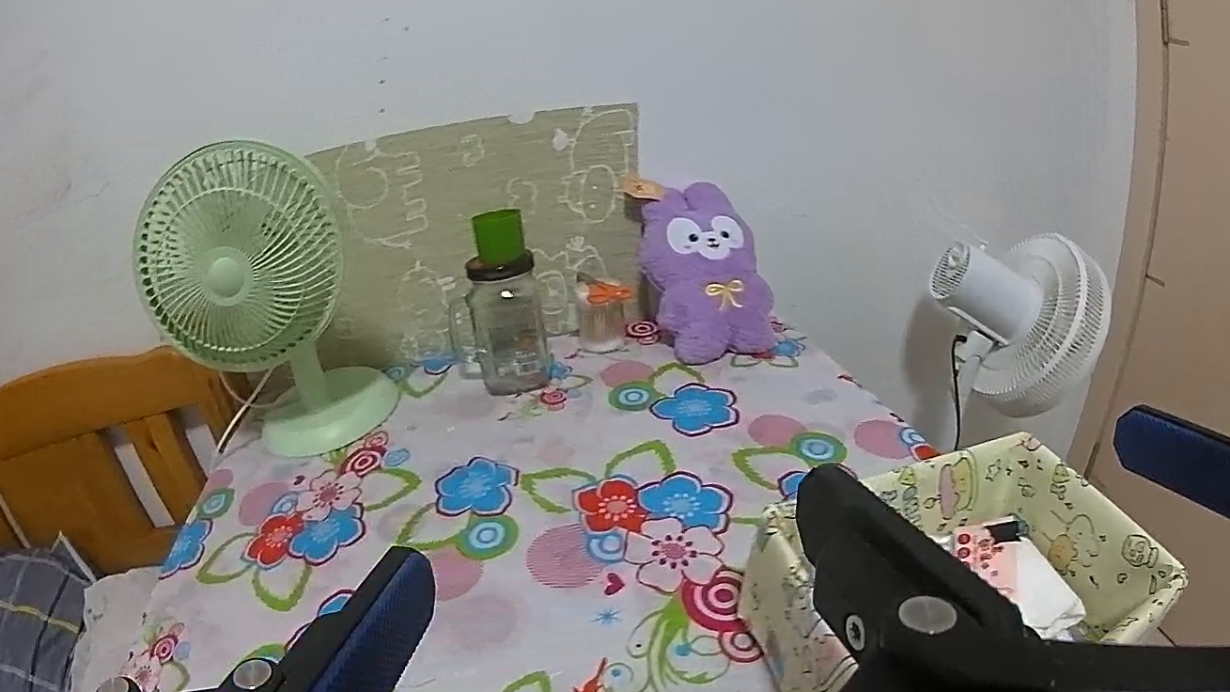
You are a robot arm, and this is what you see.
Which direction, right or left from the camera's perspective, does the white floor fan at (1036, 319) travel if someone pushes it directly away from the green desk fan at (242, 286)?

right

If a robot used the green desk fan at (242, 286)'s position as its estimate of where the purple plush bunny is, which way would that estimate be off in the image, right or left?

left

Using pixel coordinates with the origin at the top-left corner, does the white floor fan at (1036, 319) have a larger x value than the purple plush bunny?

yes

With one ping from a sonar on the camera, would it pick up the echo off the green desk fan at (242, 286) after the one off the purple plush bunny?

no

